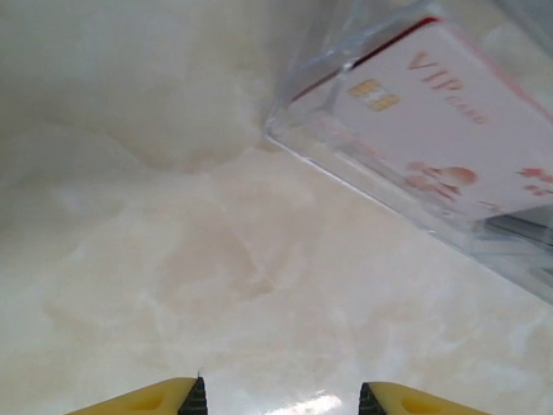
How far back from the lens is point x=278, y=80 in millimeters? ~152 millimetres
Distance of point x=249, y=293 from the lens in millimeters? ~154 millimetres
the depth at point x=472, y=161 in millimeters? ~150 millimetres
Straight-line distance, point x=472, y=161 to point x=278, y=80 in millimeters? ~63 millimetres
Quick one: how much further out is point x=551, y=367 than point x=376, y=397 in millimeters? ~146 millimetres
Could you estimate how much farther point x=284, y=12 is from the camera than point x=78, y=102 in millimeters? ~24 millimetres
In the actual world, point x=249, y=293 is how far from point x=551, y=367 in millimeters? ~163 millimetres
